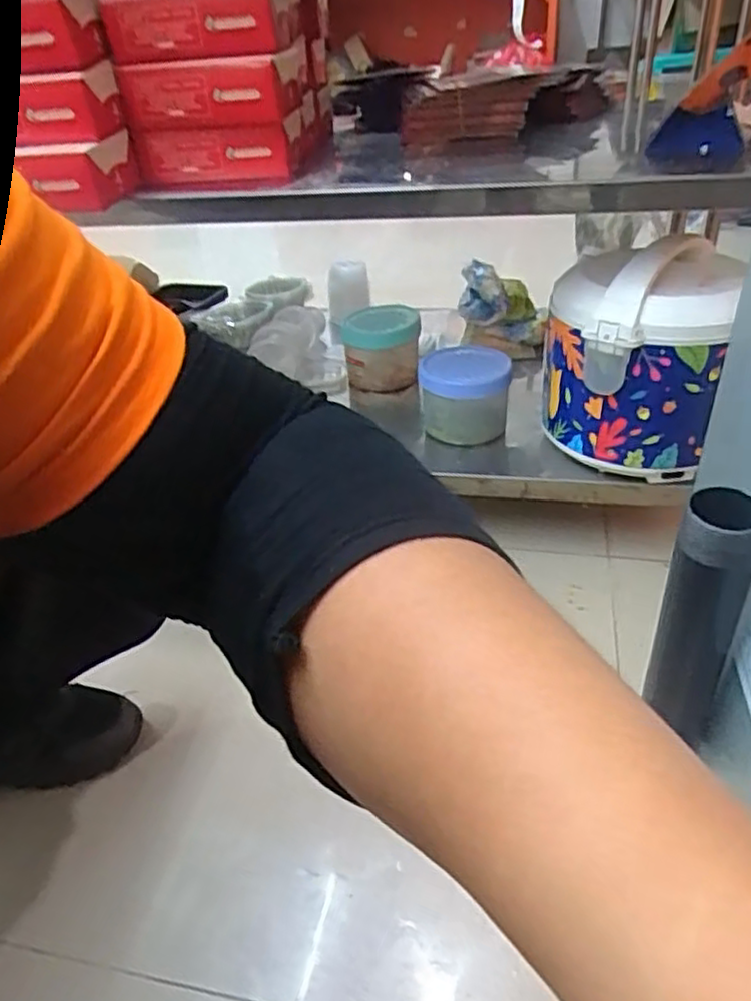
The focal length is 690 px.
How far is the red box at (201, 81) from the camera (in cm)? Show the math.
Edge pixels: (123, 106), (308, 78)
Physical size: about 20.0 cm
Size in pixels = sqrt((308 - 123)^2 + (106 - 78)^2) = 187 px
Distance from the camera = focal length * physical size / size in pixels = 690 * 20.0 / 187 = 73.8 cm
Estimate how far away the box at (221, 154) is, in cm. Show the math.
Edge pixels: (139, 167), (306, 142)
Physical size: about 19.4 cm
Size in pixels = sqrt((306 - 139)^2 + (167 - 142)^2) = 169 px
Distance from the camera = focal length * physical size / size in pixels = 690 * 19.4 / 169 = 79.2 cm
